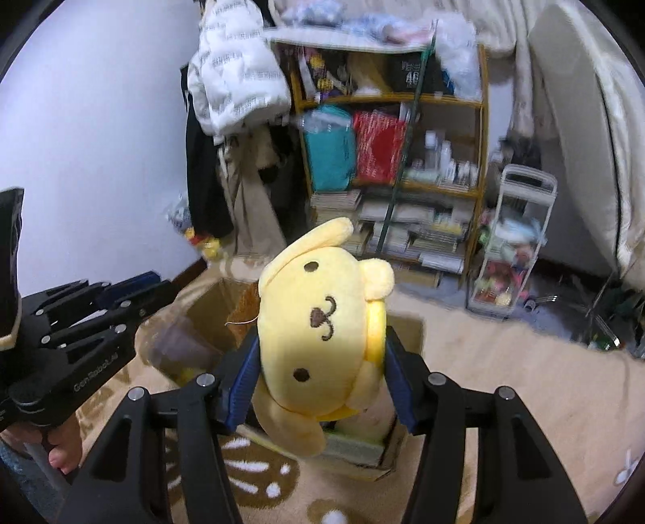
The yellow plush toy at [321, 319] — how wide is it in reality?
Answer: That'd be about 5.5 cm.
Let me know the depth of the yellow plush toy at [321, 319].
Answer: It's 9.9 cm away.
